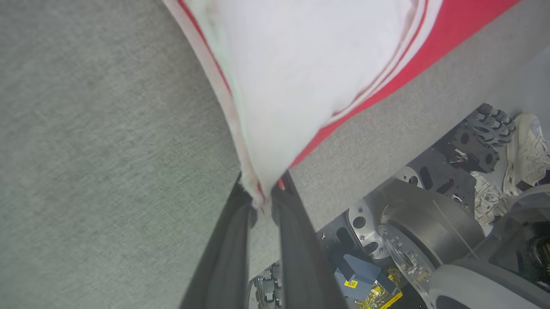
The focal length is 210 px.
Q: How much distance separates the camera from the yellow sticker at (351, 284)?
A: Approximately 47.8 cm.
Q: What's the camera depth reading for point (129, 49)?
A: Approximately 10.5 cm.
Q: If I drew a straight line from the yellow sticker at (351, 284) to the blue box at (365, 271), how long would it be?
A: Approximately 4.4 cm.
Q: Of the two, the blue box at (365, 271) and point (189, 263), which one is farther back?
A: The blue box at (365, 271).
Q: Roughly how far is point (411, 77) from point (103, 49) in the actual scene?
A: Approximately 19.0 cm.
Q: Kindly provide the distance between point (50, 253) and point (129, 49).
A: Approximately 13.3 cm.
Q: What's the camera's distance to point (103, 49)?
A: Approximately 10.3 cm.
